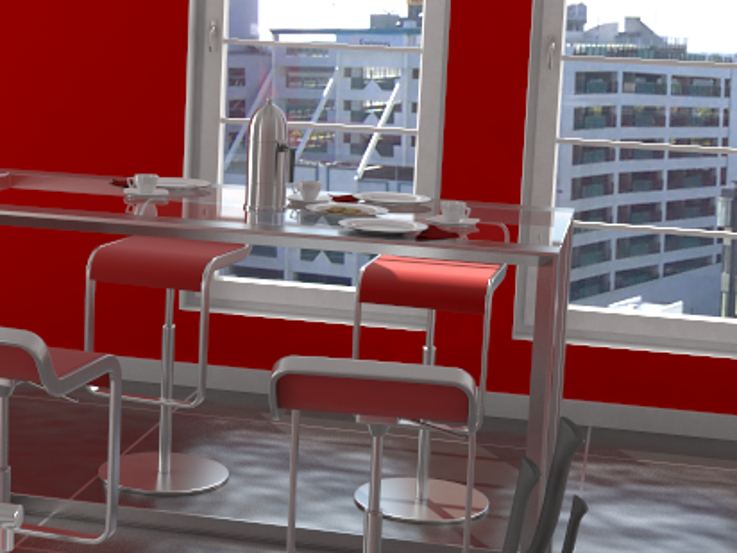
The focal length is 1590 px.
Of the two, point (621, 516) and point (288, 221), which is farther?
point (621, 516)

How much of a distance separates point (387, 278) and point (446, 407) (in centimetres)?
164

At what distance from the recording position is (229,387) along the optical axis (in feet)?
20.3

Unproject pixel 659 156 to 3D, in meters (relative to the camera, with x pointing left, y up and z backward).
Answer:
(-1.07, 0.45, -5.91)

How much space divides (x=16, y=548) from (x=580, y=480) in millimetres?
1908

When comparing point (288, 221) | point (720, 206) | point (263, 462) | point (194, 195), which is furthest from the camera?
point (720, 206)

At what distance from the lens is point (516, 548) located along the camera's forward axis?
1387mm

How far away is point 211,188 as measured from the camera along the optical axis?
4394 millimetres

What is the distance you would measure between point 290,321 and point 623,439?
52.0 inches

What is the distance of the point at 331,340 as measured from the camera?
6.12 metres

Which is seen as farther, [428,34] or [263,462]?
[428,34]

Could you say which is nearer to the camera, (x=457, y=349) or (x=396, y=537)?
(x=396, y=537)

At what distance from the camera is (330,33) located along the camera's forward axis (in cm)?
605

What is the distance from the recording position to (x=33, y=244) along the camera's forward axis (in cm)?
626

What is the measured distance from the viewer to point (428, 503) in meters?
4.94

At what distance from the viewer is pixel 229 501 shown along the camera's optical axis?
4.88 m

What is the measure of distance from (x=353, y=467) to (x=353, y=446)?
0.82 feet

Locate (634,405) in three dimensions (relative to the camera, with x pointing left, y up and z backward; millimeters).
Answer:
(-977, -471, -5961)

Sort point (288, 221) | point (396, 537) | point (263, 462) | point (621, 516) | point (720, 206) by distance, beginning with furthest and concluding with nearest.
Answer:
1. point (720, 206)
2. point (263, 462)
3. point (621, 516)
4. point (396, 537)
5. point (288, 221)

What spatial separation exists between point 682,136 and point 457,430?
1754 millimetres

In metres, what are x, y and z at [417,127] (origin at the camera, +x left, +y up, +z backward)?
(-0.19, 0.57, -6.04)

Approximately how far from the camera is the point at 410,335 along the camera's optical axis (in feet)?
19.9

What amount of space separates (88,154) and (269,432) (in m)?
1.36
